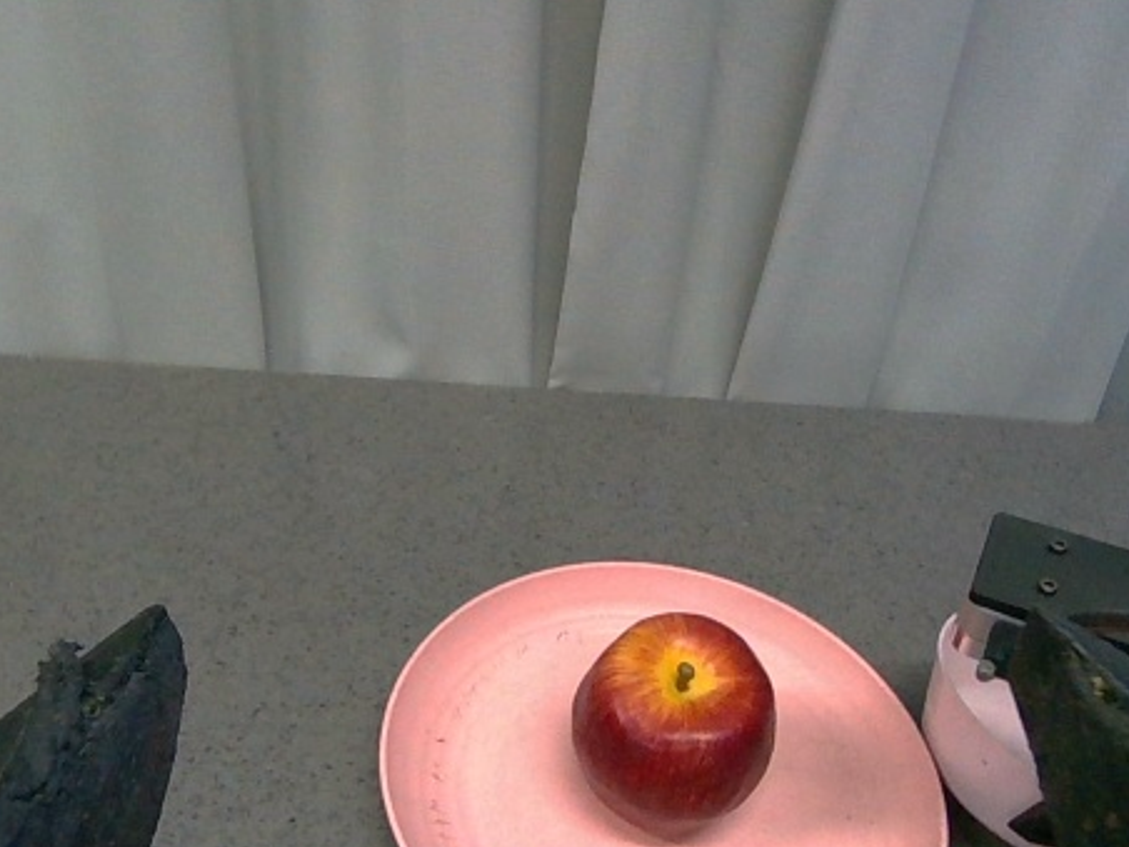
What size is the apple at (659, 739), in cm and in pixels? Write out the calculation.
True span ≈ 8.2 cm
Edge pixels: (601, 798), (751, 648)
Span in pixels = √((751 - 601)² + (798 - 648)²) = 212 px
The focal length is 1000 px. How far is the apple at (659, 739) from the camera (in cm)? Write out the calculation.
Distance from the camera = focal length · true span / span in pixels = 1000 · 8.2 / 212 = 38.7 cm
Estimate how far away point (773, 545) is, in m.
0.576
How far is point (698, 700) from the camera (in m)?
0.372
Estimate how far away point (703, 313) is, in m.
0.677
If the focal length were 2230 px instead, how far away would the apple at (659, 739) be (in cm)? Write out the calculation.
Distance from the camera = focal length · true span / span in pixels = 2230 · 8.2 / 212 = 86.3 cm
